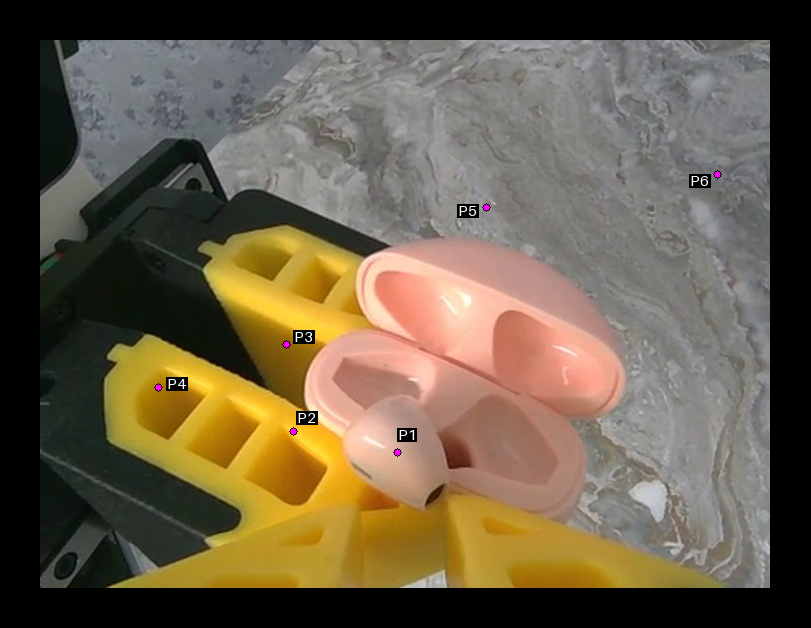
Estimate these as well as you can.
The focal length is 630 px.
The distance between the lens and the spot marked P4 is 0.107 m.
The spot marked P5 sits 0.474 m from the camera.
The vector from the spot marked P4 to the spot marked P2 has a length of 0.025 m.
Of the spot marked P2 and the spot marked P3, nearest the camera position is the spot marked P2.
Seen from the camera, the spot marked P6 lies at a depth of 0.411 m.
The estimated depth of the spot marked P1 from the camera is 0.088 m.
